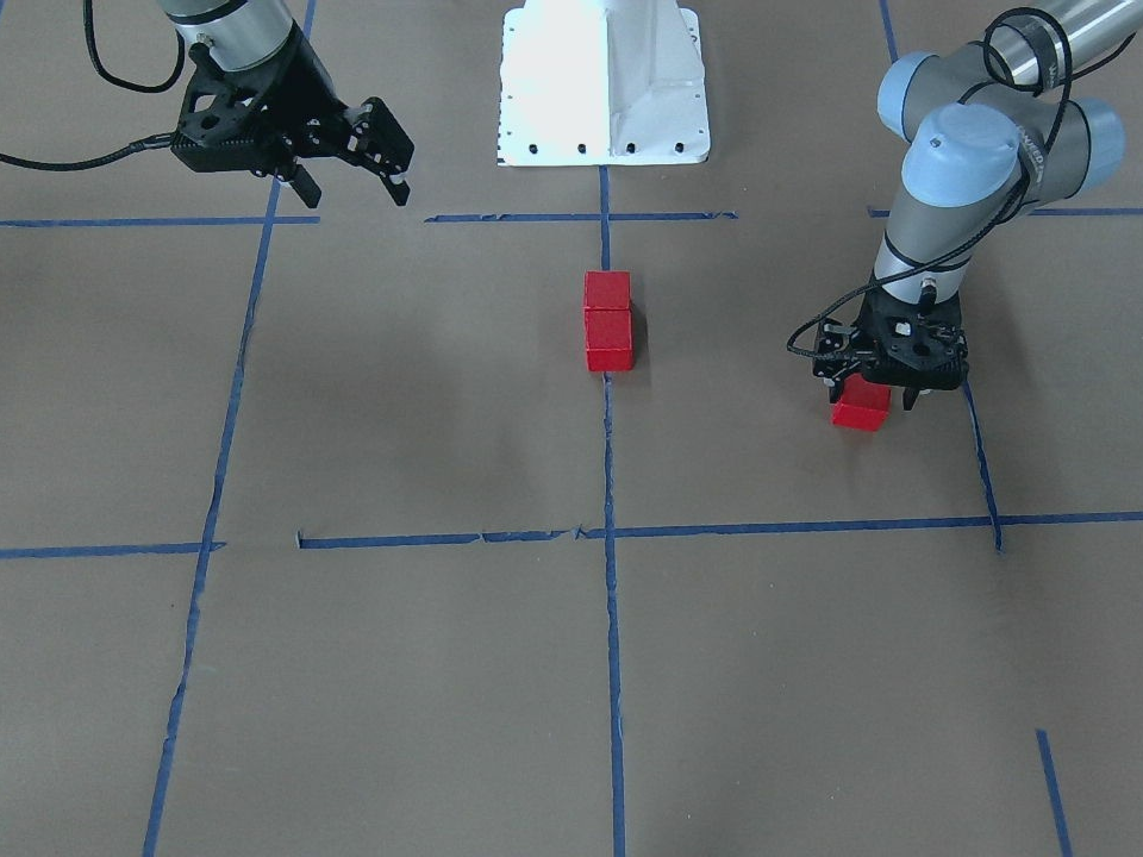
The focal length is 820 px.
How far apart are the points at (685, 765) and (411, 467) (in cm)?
40.3
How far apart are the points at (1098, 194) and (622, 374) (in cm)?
66.4
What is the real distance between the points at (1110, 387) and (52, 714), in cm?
111.8
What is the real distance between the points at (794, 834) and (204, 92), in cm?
76.6
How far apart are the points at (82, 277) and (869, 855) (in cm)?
102.3
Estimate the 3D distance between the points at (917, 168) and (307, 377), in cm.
65.0
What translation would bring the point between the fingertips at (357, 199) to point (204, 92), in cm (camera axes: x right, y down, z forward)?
-5.3, -3.3, -15.9
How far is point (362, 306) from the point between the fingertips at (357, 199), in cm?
19.1
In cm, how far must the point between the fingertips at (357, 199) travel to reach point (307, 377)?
22.5
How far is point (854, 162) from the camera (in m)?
1.055
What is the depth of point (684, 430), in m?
0.886
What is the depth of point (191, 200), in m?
0.979
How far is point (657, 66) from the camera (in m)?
1.038
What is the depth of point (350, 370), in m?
0.897
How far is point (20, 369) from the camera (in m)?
0.879
